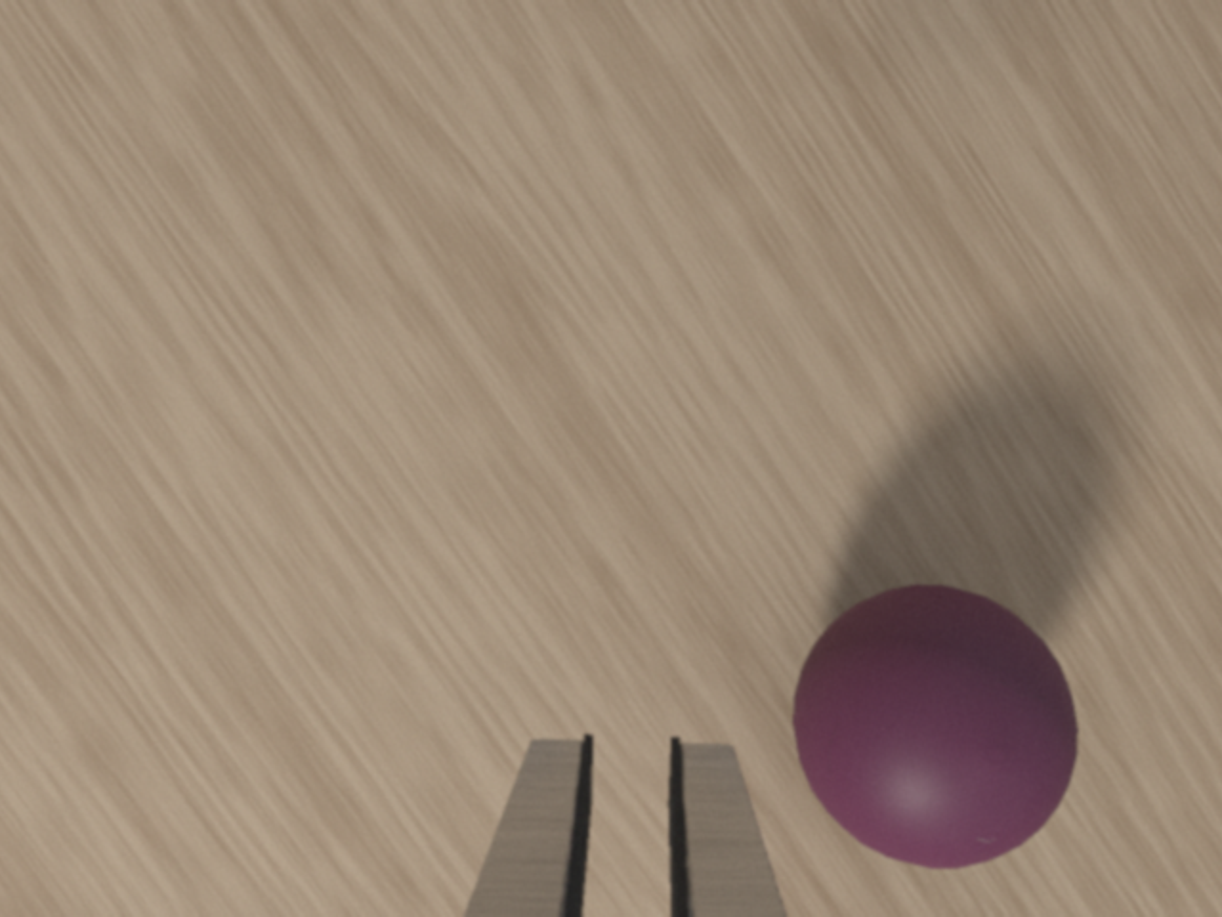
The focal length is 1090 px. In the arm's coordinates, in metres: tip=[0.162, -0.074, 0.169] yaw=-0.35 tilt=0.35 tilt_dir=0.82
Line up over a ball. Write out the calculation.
Ball: pixel (934, 726)
Going straight down, the gripper lands at: (564, 632)
Offset right in the picture ≈ 0.063 m
Offset up in the picture ≈ -0.009 m
Picture right, in the arm's axes = (cos(yaw), sin(yaw)) = (cos(-0.35), sin(-0.35)) = (0.939, -0.343)
Picture up, in the arm's axes = (-sin(yaw), cos(yaw)) = (0.343, 0.939)
Move = offset right × picture right + offset up × picture up = 0.063 × (0.939, -0.343) + (-0.009) × (0.343, 0.939) = (0.056, -0.030) m
New position = tip + move = (0.162, -0.074) + (0.056, -0.030) = (0.218, -0.104) m
Length of the move = √(0.056² + (-0.030)²) = 0.064 m
Lined up to begin with (within 0.02 m)? 0.064 ≥ 0.02, so no
